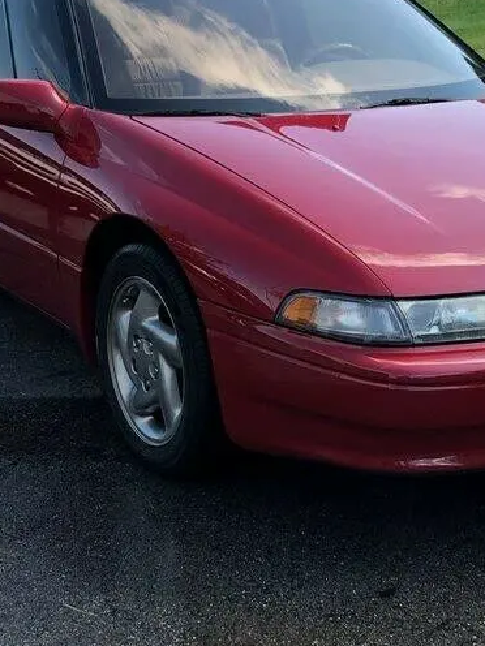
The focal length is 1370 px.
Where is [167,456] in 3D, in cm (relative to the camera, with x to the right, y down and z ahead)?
(-21, 38, 395)

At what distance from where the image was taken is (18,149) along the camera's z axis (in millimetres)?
4582

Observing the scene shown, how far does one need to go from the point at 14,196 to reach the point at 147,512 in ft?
4.34

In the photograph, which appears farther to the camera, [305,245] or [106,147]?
[106,147]

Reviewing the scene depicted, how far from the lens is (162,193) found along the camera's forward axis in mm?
3811

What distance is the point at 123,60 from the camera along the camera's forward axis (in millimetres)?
4443

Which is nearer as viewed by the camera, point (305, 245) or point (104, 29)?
point (305, 245)

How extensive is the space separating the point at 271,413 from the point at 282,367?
161 mm

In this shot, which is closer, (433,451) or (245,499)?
(433,451)

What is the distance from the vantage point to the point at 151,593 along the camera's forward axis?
134 inches

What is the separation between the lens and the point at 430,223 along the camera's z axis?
3.47 meters

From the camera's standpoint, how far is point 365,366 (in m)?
3.23

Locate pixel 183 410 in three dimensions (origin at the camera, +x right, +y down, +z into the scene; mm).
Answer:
(-165, 245, 3827)

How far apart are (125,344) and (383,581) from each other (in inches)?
45.4

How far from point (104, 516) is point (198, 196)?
3.06ft

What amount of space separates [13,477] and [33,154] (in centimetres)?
106

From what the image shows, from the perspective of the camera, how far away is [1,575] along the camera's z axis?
3521 millimetres

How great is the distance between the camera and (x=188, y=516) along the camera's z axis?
151 inches

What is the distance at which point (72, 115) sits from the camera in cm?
427

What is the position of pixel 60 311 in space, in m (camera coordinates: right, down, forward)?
(-0.59, -0.04, 4.48)

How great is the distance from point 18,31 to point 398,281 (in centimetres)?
220
